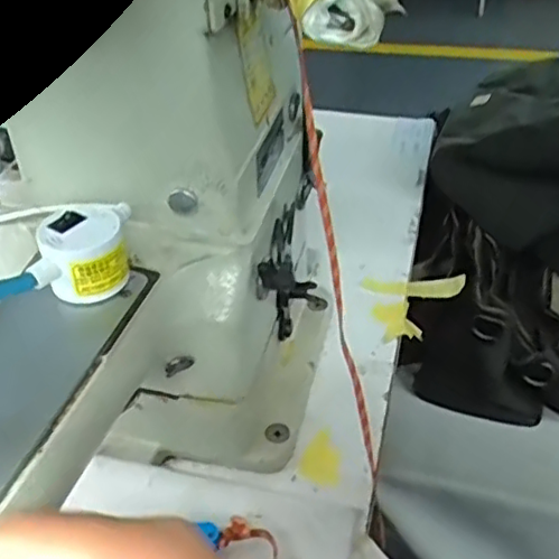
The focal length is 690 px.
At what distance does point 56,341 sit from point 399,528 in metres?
0.491

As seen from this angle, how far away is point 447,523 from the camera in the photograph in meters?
0.672

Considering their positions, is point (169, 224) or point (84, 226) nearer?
point (84, 226)

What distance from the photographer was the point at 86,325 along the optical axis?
0.997 ft

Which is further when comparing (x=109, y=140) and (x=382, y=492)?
(x=382, y=492)

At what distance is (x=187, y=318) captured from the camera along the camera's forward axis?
340 millimetres

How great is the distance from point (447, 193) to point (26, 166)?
14.74 inches

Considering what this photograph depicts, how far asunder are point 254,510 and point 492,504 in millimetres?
351

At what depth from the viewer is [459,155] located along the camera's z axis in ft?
1.873

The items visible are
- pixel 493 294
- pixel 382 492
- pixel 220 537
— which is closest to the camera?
pixel 220 537

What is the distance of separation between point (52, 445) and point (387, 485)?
1.528ft

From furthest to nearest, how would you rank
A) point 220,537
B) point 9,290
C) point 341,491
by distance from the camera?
point 341,491
point 220,537
point 9,290

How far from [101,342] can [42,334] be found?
27 millimetres

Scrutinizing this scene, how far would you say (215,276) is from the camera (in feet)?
1.111

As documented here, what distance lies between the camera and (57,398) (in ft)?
0.898

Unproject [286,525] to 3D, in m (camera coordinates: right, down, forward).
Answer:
(0.004, 0.133, 0.374)

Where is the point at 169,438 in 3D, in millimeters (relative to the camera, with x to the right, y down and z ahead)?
(-67, 97, 421)

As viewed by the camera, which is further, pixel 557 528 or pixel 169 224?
pixel 557 528

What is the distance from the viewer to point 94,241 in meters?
0.295

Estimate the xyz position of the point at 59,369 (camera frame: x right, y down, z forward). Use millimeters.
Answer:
(-91, 37, 288)

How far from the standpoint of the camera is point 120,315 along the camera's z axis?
30.7 cm

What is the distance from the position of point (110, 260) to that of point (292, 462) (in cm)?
19.7

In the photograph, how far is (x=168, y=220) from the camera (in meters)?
0.340
